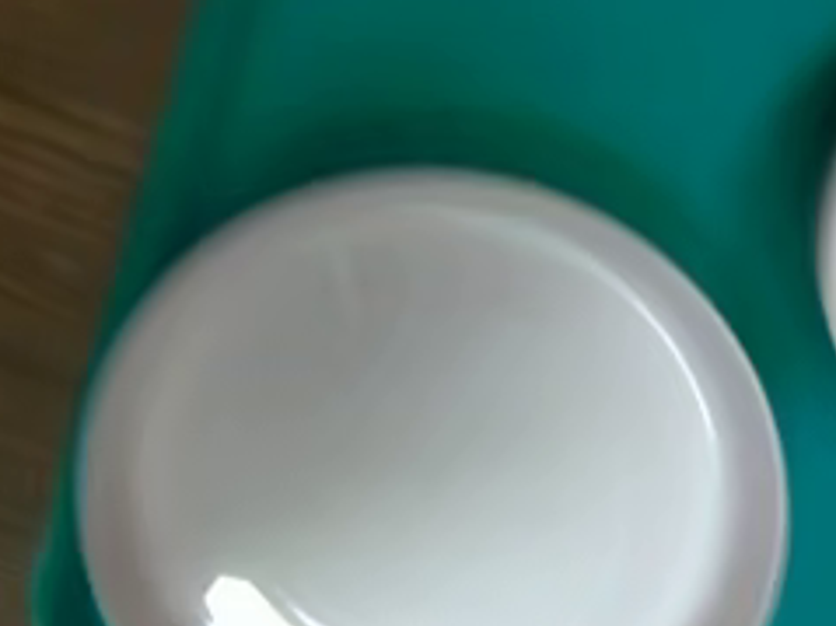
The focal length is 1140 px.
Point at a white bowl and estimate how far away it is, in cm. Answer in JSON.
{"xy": [431, 442], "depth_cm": 31.6}
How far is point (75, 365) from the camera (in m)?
0.326
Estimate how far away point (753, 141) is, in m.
0.292
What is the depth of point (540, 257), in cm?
30.1
